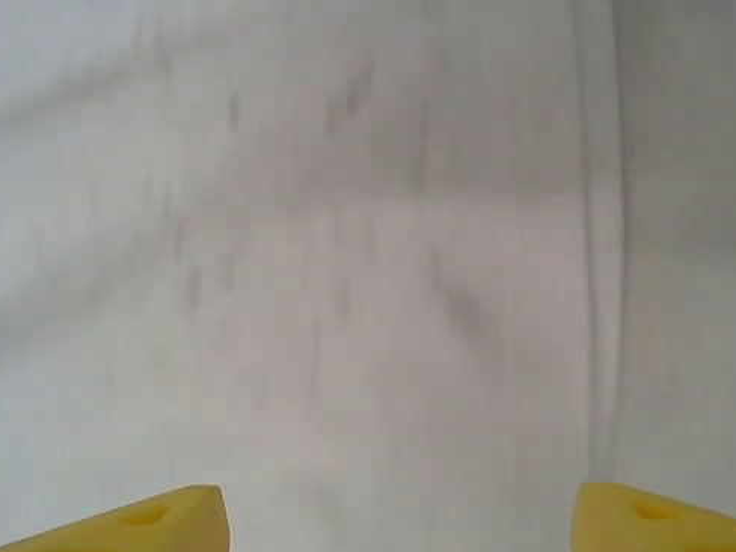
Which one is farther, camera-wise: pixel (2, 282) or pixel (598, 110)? pixel (2, 282)
